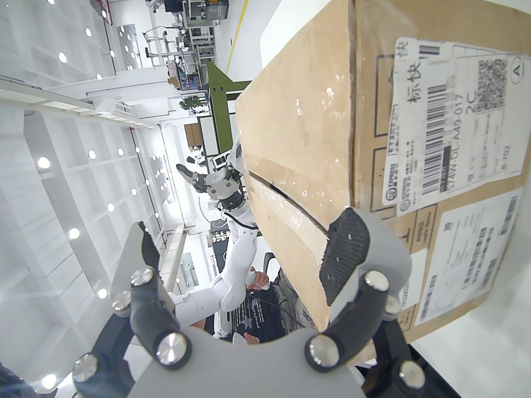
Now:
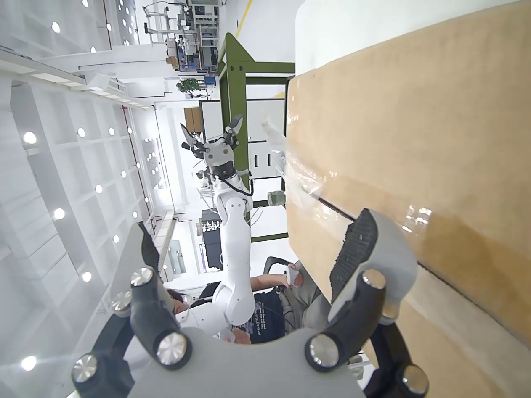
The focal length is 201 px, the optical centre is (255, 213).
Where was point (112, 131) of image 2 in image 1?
[121, 152]
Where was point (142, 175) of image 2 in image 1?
[151, 191]
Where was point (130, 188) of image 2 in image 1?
[140, 205]
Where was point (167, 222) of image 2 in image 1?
[178, 235]
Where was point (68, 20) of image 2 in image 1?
[74, 50]
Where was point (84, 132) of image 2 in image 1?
[94, 154]
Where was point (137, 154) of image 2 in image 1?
[146, 171]
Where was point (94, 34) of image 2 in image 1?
[99, 62]
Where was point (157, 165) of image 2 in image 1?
[165, 181]
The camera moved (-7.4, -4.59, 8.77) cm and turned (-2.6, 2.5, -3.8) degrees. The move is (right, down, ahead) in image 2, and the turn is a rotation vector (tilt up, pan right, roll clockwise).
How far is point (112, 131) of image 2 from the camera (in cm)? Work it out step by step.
Match in image 1: (121, 152)
Lens distortion: small
Corrected for the turn = (121, 152) rotated by (2.6, -2.5, 3.8) degrees = (111, 130)
Disparity in x = 111 - 112 = -1 px, too small to triangulate
Depth by eye: about 580.9 cm
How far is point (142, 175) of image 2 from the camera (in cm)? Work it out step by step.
Match in image 1: (151, 191)
Lens distortion: small
Corrected for the turn = (151, 191) rotated by (2.6, -2.5, 3.8) degrees = (141, 174)
Disparity in x = 141 - 142 = -1 px, too small to triangulate
Depth by eye: about 670.3 cm
